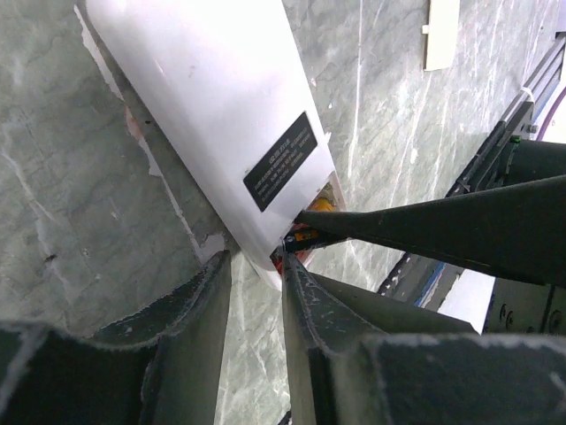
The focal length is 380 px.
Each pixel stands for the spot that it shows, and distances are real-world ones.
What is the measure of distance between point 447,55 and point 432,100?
3.0cm

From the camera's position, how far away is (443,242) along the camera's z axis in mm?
100

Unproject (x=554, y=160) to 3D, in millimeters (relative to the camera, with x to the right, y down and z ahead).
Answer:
(275, -52, 391)

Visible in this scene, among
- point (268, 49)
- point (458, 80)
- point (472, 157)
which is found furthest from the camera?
point (472, 157)

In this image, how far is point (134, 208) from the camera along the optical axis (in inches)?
4.68

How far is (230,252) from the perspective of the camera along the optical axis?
146mm

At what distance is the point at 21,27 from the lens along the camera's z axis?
0.09m

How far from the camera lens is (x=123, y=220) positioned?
0.12 m

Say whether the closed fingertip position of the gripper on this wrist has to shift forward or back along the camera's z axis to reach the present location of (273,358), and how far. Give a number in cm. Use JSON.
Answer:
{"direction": "forward", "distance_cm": 4.8}

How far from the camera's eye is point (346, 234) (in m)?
0.13

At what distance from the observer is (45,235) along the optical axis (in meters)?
0.10

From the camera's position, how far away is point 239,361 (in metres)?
0.18

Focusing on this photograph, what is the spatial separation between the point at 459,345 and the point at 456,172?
0.35 m

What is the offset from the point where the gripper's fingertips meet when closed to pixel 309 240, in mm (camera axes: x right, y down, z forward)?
(21, -7, 6)

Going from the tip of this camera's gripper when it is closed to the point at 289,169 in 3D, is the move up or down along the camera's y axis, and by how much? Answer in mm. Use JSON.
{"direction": "up", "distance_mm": 34}

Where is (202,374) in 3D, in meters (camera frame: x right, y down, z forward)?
(-0.019, 0.039, 0.092)

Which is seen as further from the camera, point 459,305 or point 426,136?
point 459,305

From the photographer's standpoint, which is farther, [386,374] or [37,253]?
[37,253]

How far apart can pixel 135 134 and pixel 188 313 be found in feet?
0.19

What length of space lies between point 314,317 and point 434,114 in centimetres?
23.7

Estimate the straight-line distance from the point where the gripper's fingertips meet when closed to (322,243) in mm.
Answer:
28

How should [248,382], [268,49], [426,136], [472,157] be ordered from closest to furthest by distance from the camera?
[268,49] → [248,382] → [426,136] → [472,157]

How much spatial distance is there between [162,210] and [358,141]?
12.2 centimetres

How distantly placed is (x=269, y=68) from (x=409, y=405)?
11.3 cm

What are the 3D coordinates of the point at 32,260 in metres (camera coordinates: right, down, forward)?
(-0.068, 0.013, 0.100)

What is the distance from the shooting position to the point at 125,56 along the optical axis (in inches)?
3.75

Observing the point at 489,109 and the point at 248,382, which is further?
the point at 489,109
